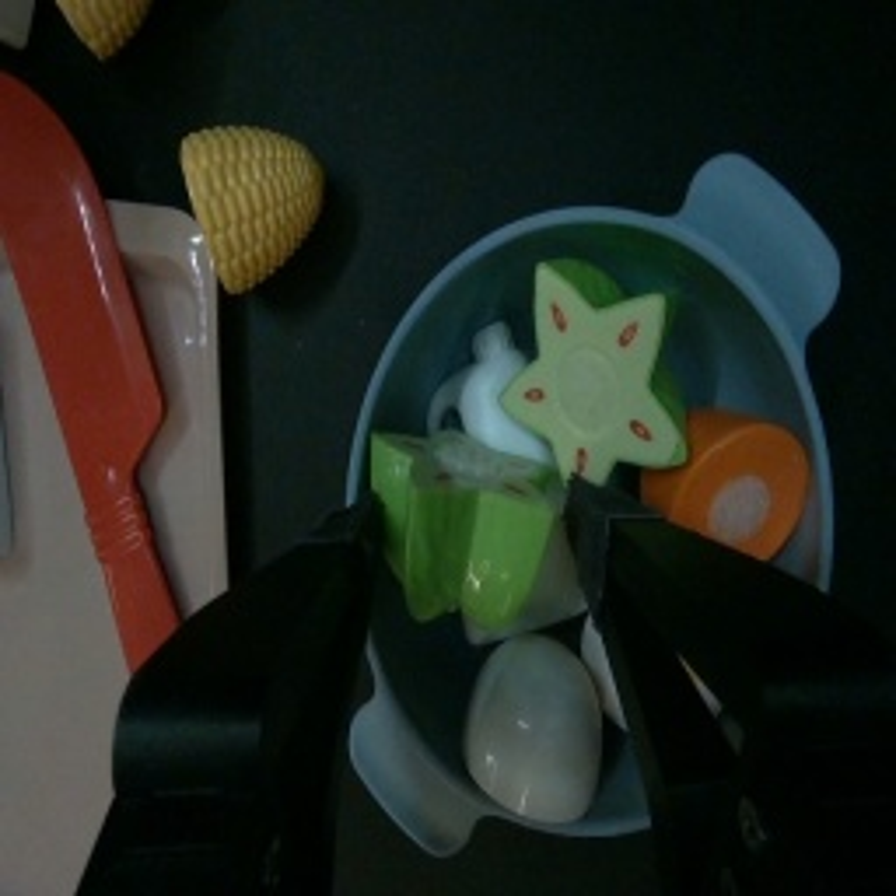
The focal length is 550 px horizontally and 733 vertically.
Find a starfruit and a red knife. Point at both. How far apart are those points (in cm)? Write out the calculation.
Starfruit: pixel (593, 369), depth ~ 13.9 cm
Red knife: pixel (106, 351), depth ~ 18.9 cm
Gap in the image plane ~ 15.5 cm
Depth gap = 18.9 - 13.9 = 5.0 cm
Distance = sqrt(gap in the image plane**2 + depth gap**2) = sqrt(15.5**2 + 5.0**2) = 16.3 cm
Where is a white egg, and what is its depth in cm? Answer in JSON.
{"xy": [530, 719], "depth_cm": 13.6}
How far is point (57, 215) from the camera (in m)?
0.185
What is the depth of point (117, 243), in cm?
18.7
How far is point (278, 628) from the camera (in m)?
0.084
